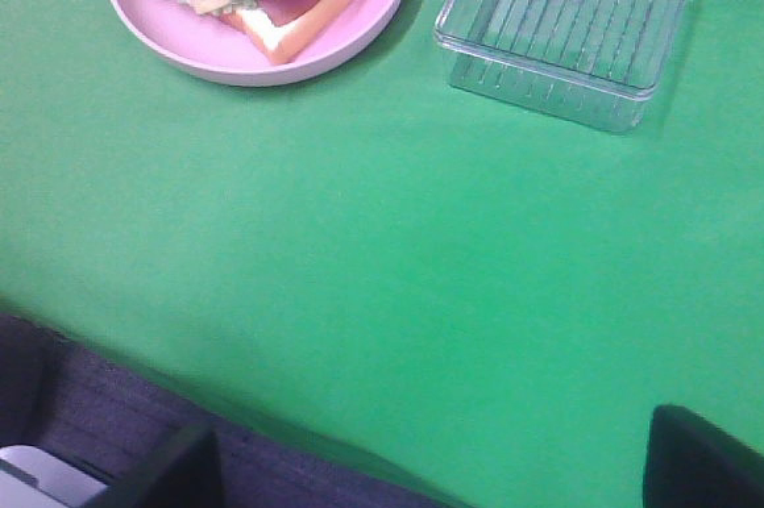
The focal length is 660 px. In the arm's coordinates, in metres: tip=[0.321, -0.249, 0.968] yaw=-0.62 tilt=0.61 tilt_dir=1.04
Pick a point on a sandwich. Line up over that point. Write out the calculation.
Sandwich: at (281, 25)
Where the gripper would land: (435, 460)
Error right in the image ≈ -0.097 m
Error up in the image ≈ 0.267 m
Image right, in the arm's axes = (cos(yaw), sin(yaw)) = (cos(-0.62), sin(-0.62)) = (0.814, -0.581)
Image up, in the arm's axes = (-sin(yaw), cos(yaw)) = (0.581, 0.814)
Move = error right * image right + error up * image up = -0.097 * (0.814, -0.581) + 0.267 * (0.581, 0.814) = (0.076, 0.274) m
Goal = tip + move = (0.321, -0.249) + (0.076, 0.274) = (0.397, 0.025) m
Length of the move = sqrt(0.076^2 + 0.274^2) = 0.284 m
Lined up to begin with (within 0.02 m)? 0.284 >= 0.02, so no
